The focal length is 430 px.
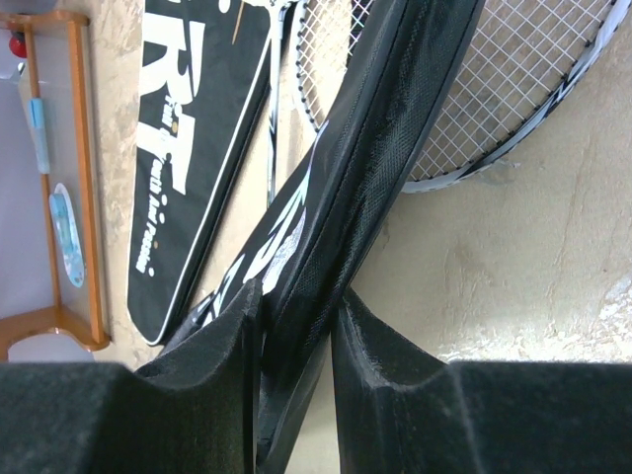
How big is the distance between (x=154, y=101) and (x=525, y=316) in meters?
0.421

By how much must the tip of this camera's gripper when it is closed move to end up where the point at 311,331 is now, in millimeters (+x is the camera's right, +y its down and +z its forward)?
(5, 10, -22)

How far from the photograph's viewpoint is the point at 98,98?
0.583m

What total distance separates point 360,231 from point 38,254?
32.04 inches

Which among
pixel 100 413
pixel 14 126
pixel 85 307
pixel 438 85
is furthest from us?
pixel 14 126

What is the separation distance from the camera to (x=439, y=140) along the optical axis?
28.4cm

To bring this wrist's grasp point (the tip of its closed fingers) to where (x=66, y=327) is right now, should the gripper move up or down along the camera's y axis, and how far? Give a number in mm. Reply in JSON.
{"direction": "down", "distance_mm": 136}

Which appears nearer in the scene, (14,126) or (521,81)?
(521,81)

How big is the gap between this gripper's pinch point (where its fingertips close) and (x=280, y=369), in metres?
0.030

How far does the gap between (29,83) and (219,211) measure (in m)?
0.546

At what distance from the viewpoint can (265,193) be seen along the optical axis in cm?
39.6

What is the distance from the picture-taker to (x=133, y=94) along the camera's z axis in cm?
51.9

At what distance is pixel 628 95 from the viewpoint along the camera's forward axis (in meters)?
0.219

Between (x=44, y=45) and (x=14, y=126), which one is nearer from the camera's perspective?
(x=44, y=45)

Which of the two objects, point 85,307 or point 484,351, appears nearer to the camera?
point 484,351

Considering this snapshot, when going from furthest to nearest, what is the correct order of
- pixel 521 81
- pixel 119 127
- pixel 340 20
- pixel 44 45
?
pixel 44 45, pixel 119 127, pixel 340 20, pixel 521 81

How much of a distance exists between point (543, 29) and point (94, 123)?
0.573m

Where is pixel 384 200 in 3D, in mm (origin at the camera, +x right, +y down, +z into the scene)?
(19, -10, 118)

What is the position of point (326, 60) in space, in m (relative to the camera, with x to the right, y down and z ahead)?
(0.008, -0.135, 0.330)

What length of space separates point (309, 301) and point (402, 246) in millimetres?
202

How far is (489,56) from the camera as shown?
0.838ft

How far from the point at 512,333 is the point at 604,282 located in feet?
0.202

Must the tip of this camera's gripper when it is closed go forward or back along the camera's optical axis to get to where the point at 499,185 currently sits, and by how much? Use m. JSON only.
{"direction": "forward", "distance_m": 0.116}

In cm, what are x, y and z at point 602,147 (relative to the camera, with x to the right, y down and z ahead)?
(15.1, -4.7, 22.9)

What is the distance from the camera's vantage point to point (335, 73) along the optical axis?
327mm

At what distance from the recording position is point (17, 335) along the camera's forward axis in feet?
2.178

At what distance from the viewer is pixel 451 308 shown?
298 millimetres
